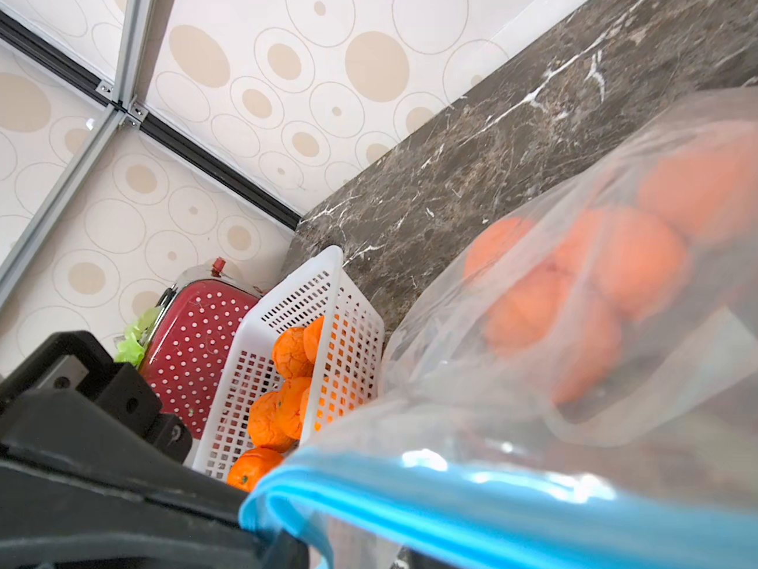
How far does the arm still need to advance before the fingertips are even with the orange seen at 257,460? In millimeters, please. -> 269 mm.
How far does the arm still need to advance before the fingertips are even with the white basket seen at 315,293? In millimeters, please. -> 385 mm.
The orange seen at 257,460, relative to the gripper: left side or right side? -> Left.
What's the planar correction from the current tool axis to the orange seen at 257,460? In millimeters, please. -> Left by 119 mm, down by 253 mm.
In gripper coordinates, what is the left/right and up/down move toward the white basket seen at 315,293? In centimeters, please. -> Left by 5.7 cm, down by 10.8 cm.
